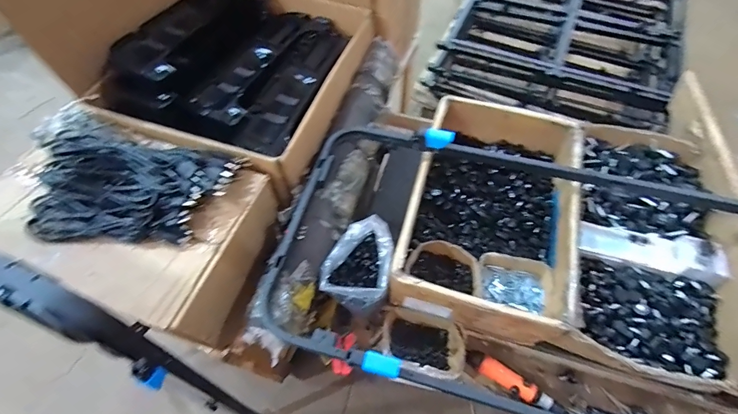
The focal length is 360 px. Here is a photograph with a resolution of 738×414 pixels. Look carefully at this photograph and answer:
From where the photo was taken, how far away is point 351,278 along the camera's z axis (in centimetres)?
79.6

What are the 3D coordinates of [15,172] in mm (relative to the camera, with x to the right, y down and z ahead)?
(-749, -73, 757)

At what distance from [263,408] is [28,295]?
3.427 feet

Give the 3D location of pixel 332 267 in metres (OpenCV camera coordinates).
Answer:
(-0.078, 0.127, 0.751)

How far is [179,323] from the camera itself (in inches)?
24.09

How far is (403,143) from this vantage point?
842 millimetres

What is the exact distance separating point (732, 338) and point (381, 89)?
95.2 centimetres

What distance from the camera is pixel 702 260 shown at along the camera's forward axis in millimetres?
772

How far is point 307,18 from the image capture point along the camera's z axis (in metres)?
1.086

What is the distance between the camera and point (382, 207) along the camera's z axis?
3.561 ft

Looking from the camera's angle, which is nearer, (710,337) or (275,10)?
(710,337)

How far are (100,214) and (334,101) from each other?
56.4cm

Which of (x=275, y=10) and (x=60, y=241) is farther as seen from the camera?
(x=275, y=10)

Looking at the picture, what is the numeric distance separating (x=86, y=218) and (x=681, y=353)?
1209 millimetres

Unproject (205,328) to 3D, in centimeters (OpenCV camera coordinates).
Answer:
(-31.2, 23.1, 68.1)

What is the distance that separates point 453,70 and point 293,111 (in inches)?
45.57

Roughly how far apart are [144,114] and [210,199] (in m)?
0.282

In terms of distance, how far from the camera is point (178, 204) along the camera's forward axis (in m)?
0.690

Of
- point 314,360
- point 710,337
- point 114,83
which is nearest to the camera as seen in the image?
point 710,337

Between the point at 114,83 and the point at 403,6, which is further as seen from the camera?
the point at 403,6

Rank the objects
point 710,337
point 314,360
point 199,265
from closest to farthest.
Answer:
point 199,265
point 710,337
point 314,360

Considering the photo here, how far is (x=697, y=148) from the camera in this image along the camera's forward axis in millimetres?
885

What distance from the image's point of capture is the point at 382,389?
1342 mm
